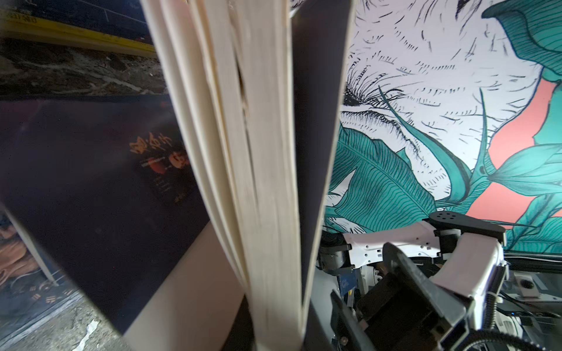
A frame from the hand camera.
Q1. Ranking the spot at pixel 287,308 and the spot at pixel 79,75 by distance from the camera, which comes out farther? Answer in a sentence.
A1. The spot at pixel 79,75 is more distant.

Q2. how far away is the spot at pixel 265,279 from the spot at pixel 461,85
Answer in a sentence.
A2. They're about 73 cm apart.

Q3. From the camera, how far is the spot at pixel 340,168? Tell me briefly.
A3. Close to 75 cm.

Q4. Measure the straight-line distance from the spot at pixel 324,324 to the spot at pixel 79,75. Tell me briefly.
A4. roughly 48 cm

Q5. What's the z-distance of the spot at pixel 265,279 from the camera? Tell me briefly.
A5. About 6 cm from the camera.

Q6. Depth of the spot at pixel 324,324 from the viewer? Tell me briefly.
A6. Around 36 cm.

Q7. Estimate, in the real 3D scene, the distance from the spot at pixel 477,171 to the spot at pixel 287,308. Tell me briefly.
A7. 78 cm or so.

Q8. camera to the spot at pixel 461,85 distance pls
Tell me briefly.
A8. Around 53 cm.

